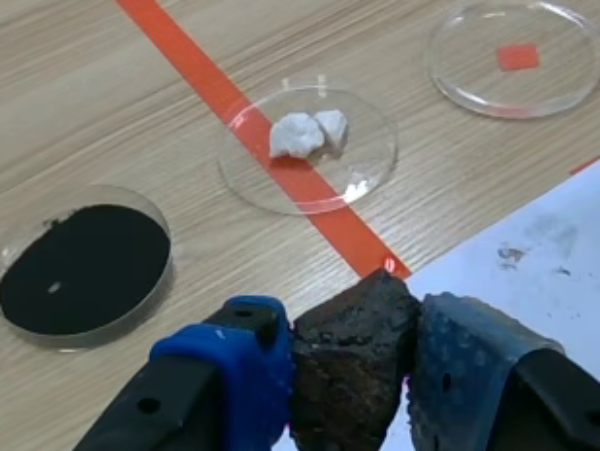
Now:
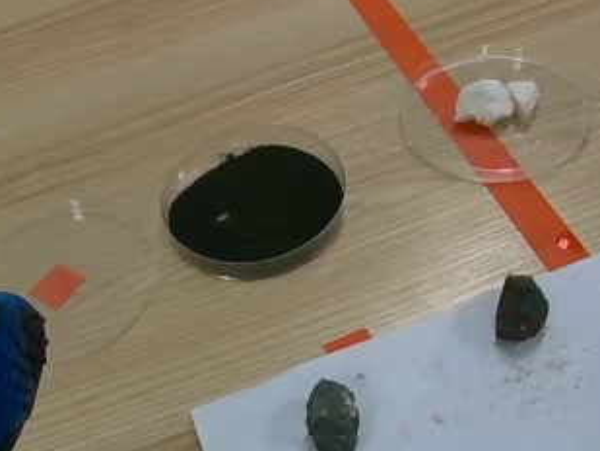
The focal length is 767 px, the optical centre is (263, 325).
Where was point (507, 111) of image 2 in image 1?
[318, 142]
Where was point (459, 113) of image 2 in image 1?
[273, 150]
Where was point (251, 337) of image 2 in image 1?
[97, 407]
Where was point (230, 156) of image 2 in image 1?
[54, 223]
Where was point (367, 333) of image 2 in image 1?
hidden
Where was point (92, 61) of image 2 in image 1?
out of view
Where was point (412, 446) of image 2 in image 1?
out of view
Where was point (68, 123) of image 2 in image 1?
out of view
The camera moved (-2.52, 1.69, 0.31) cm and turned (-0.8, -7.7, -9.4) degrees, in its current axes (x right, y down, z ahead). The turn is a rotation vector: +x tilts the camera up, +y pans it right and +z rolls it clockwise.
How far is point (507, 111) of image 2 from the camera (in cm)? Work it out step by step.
In image 1: (318, 142)
Lens distortion: small
Corrected for the turn = (318, 142) rotated by (0.8, 7.7, 9.4) degrees = (454, 147)
Disparity in x = 454 − 507 = -53 px
Pixels from centre = 454 − 263 = 191 px
Depth = (focal length × move right − pixels from centre × move ahead) / disparity = (767 × (-2.52) − 191 × 0.31) / (-53) = (-1932.84 − 59.21) / (-53) = -1992.05 / (-53) = 37.6 cm
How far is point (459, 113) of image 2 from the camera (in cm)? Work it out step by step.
In image 1: (273, 150)
Lens distortion: small
Corrected for the turn = (273, 150) rotated by (0.8, 7.7, 9.4) degrees = (407, 149)
Disparity in x = 407 − 459 = -52 px
Pixels from centre = 407 − 263 = 144 px
Depth = (focal length × move right − pixels from centre × move ahead) / disparity = (767 × (-2.52) − 144 × 0.31) / (-52) = (-1932.84 − 44.64) / (-52) = -1977.48 / (-52) = 38.0 cm
